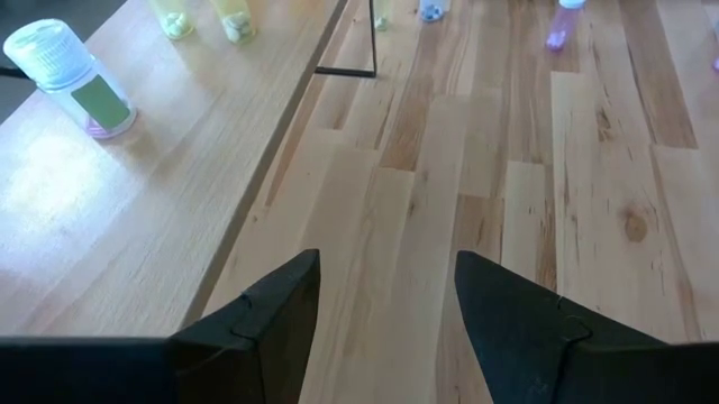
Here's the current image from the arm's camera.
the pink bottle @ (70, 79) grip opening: 0.031m.
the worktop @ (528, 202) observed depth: 0.338m.
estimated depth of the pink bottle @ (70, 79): 0.192m.
